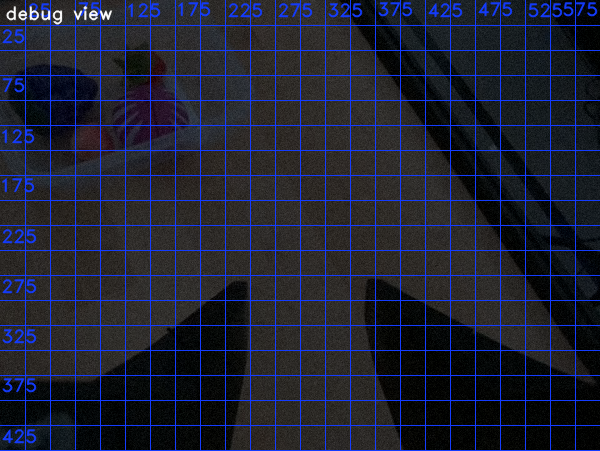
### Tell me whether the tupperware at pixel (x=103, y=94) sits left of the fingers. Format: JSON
{"result": true}

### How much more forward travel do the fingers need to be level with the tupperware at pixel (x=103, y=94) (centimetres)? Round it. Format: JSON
{"result_cm": 25}

